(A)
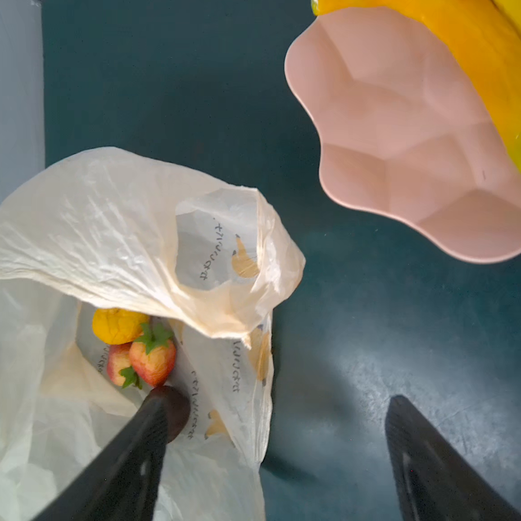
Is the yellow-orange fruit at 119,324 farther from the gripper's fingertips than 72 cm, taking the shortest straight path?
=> no
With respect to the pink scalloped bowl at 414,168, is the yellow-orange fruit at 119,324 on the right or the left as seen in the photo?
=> left
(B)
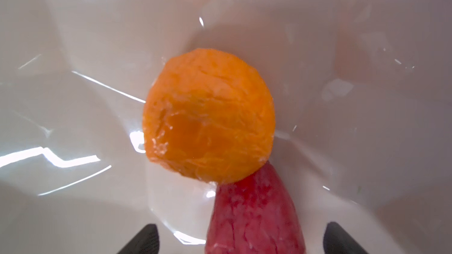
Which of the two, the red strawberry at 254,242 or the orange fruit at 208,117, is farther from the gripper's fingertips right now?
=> orange fruit
